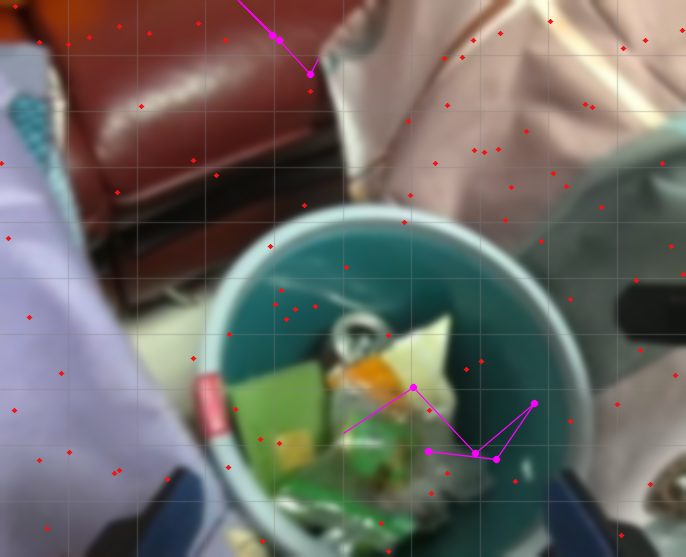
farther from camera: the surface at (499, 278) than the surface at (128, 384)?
yes
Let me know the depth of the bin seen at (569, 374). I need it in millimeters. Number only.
273
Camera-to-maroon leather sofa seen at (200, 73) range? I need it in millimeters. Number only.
398
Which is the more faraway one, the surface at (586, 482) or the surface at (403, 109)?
surface at (403, 109)
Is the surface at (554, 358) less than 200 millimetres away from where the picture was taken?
no
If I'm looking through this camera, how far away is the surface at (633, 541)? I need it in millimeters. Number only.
68
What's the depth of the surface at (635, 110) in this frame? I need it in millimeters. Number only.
257
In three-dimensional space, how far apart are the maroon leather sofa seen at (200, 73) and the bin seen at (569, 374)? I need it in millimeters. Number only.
394
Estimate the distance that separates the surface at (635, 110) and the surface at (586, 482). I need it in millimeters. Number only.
250
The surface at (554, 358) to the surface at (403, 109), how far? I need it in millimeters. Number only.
214
